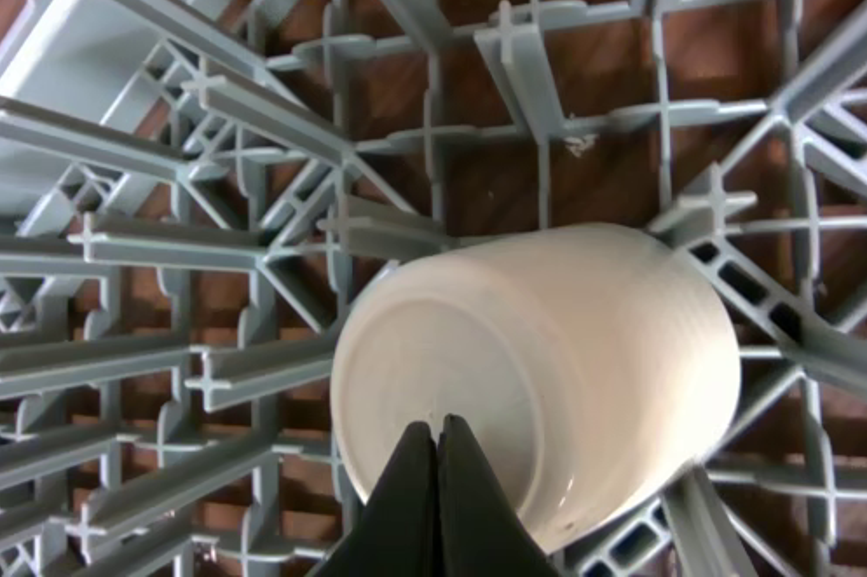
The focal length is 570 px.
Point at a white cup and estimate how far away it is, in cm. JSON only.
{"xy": [550, 333], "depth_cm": 9.3}
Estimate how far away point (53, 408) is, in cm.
25.4
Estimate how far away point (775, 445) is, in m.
0.177
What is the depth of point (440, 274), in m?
0.101
